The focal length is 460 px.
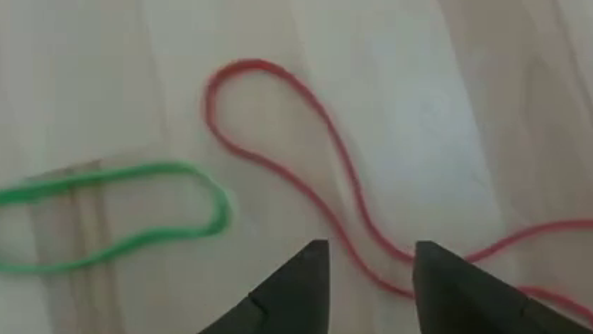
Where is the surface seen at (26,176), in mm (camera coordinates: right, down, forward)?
(-79, 3, 142)

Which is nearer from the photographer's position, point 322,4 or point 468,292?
point 468,292

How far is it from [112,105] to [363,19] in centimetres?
8.0

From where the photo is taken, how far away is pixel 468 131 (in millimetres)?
134

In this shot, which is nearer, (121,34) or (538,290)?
(538,290)

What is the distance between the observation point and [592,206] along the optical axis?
0.128 metres

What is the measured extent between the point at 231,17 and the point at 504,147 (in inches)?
3.57

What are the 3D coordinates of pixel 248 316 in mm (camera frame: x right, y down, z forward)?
(-7, 22, 69)

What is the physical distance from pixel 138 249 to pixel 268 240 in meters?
0.038

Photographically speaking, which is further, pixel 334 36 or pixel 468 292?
pixel 334 36

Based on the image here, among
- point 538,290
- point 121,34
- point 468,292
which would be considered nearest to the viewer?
point 468,292

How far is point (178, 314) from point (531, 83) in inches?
4.87

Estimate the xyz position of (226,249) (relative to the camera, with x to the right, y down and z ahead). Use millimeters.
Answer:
(-20, 24, 134)

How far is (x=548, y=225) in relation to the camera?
0.420 feet

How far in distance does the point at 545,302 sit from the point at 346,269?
0.188 ft

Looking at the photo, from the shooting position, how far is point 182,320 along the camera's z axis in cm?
13.2

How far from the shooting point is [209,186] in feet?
0.450

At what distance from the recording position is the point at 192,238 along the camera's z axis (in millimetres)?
135

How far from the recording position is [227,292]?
13.3 centimetres

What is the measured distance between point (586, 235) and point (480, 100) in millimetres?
50

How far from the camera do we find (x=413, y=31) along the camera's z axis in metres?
0.139

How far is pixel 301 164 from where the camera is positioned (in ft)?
0.446

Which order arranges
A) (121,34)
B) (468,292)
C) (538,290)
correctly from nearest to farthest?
(468,292) → (538,290) → (121,34)
